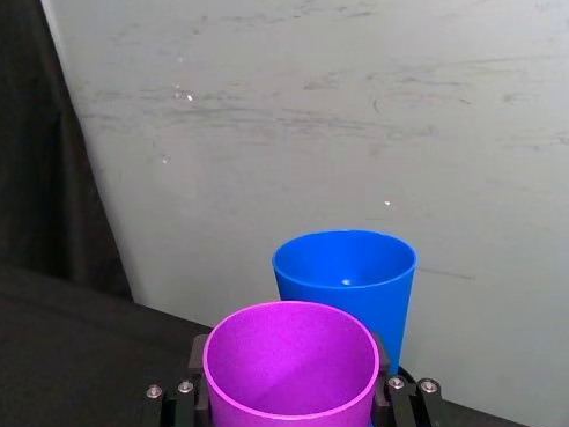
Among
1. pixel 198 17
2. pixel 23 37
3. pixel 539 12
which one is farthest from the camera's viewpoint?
pixel 23 37

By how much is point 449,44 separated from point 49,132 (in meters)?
0.669

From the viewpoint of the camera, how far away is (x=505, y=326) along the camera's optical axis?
59.7 centimetres

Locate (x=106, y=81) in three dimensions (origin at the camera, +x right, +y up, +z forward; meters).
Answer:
(-0.323, 0.240, 0.800)

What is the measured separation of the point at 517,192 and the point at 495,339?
207 mm

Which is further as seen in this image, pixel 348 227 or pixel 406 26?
pixel 348 227

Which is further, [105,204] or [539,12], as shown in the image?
[105,204]

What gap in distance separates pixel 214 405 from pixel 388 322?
0.298 feet

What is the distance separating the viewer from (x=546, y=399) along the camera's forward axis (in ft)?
2.001

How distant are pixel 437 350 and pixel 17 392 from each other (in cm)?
53.1

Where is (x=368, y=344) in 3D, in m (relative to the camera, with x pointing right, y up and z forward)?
(0.026, -0.041, 0.146)

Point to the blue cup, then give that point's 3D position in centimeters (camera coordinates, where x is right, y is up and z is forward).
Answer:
(347,277), at (3.2, -3.2, 23.5)

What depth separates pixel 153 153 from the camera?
2.656 ft

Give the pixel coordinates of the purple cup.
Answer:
[290,387]

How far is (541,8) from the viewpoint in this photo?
0.448 meters

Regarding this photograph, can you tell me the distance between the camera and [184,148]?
0.766 m

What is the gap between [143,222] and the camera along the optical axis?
902 mm

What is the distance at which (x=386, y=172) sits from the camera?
1.952 feet

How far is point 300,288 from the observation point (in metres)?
0.177
